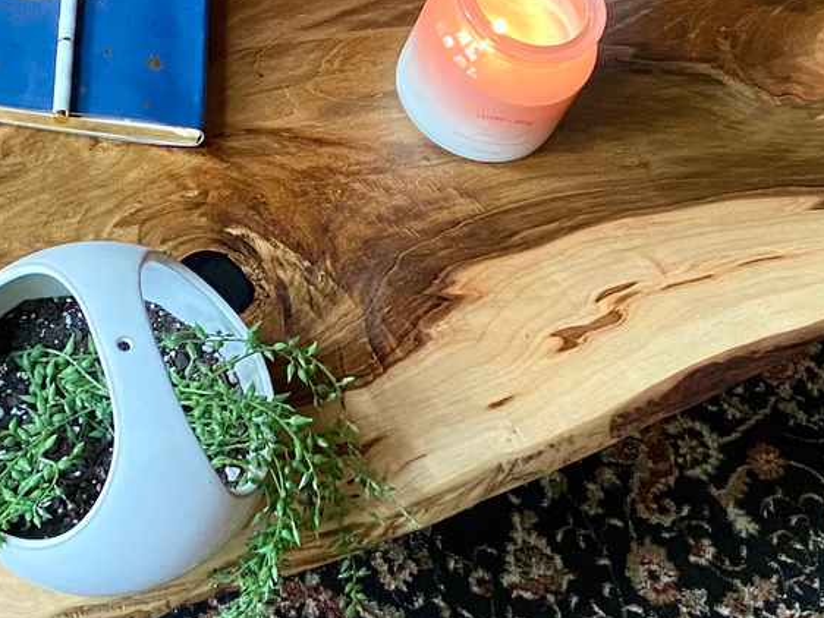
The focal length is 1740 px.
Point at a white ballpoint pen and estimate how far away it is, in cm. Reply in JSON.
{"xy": [68, 34], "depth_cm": 88.2}
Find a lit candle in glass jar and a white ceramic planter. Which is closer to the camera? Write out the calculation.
Lit candle in glass jar: pixel (502, 49), depth: about 85.3 cm
White ceramic planter: pixel (147, 418), depth: about 70.1 cm
Comparison: 70.1 < 85.3
Answer: white ceramic planter
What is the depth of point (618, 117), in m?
0.95
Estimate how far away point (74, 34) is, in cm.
88.9
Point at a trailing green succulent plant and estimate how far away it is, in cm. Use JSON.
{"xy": [27, 492], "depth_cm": 72.9}
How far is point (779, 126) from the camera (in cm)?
96.3
